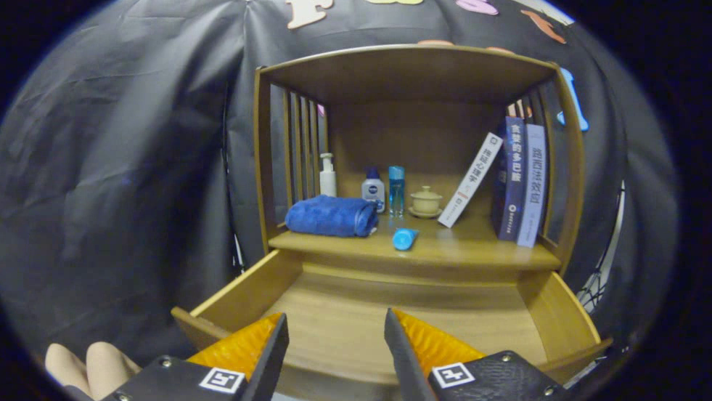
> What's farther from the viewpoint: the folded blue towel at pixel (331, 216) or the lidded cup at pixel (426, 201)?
The lidded cup, it's more distant.
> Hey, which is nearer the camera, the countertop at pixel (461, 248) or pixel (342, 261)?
Pretty sure it's the countertop at pixel (461, 248).
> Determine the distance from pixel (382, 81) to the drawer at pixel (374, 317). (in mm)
554 mm or so.
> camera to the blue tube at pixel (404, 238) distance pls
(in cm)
The depth is 36.9 cm.
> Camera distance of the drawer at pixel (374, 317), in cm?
It's roughly 35.4 cm from the lens.
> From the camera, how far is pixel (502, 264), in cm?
Roughly 31.3 cm.
